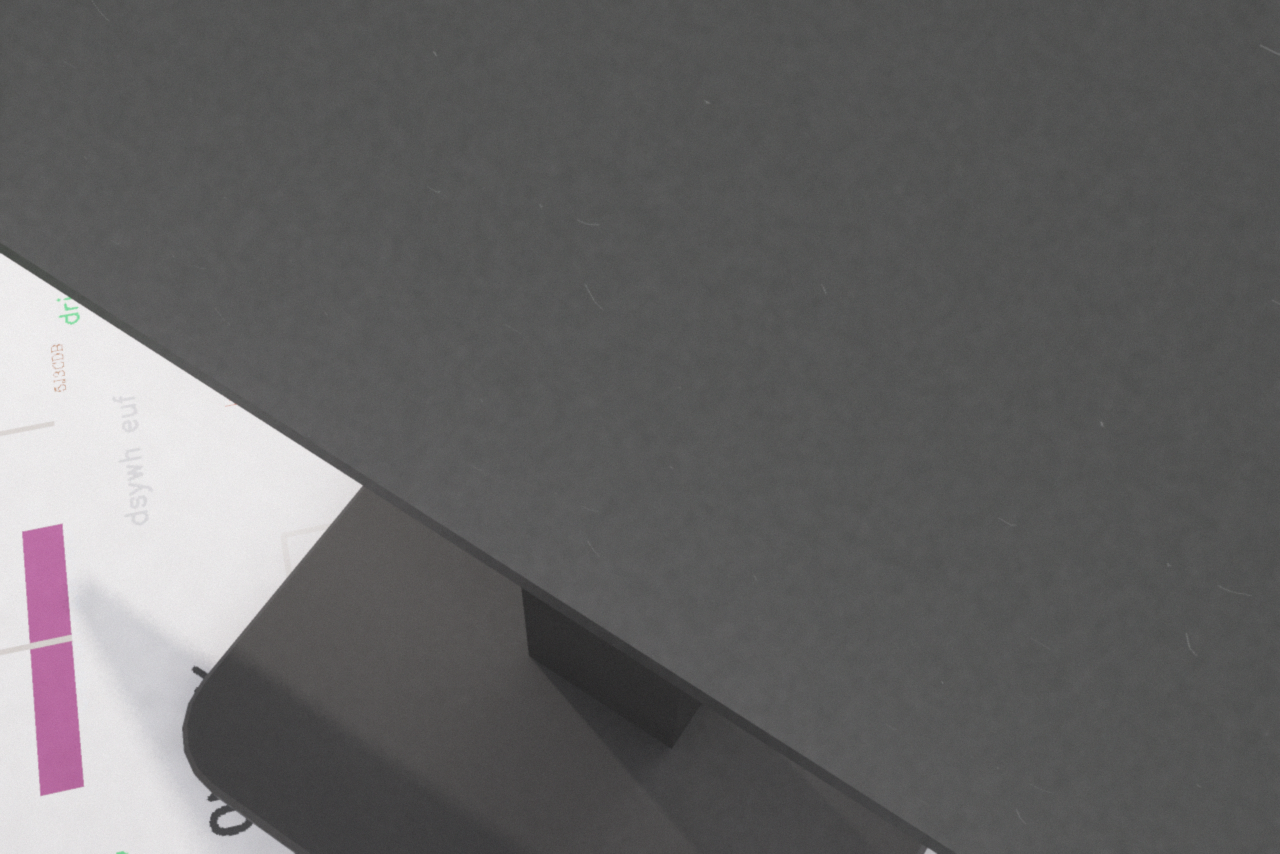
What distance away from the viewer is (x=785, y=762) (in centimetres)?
50.6

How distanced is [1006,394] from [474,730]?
31.9 cm

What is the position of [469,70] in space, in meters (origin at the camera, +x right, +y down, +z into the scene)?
(-0.025, -0.053, 0.240)

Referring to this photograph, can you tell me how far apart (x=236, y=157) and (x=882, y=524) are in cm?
14.5

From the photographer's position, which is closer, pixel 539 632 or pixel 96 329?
pixel 539 632

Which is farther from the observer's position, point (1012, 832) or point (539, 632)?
point (539, 632)

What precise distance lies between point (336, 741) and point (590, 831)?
8.5 centimetres

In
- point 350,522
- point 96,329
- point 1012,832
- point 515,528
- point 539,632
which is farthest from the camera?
point 96,329

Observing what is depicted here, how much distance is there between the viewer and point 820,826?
19.58 inches

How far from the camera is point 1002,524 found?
9.94 inches

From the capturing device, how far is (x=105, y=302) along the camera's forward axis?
17.67 inches

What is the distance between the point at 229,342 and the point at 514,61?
0.666 ft

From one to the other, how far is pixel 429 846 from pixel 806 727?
0.161m

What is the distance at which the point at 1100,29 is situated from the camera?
0.533 feet

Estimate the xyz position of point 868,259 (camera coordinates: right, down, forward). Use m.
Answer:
(0.031, -0.023, 0.218)

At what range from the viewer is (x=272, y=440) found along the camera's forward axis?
564 mm

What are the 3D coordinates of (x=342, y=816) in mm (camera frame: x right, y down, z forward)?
(-92, 120, 495)

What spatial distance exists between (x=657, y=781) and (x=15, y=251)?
24.8 cm

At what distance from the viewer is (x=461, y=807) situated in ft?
1.631

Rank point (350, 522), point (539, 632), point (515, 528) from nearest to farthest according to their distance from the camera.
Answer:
point (515, 528) < point (539, 632) < point (350, 522)

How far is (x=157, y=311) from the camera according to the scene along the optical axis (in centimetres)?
42.7

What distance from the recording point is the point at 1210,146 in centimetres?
16.6

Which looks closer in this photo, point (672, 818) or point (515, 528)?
point (515, 528)
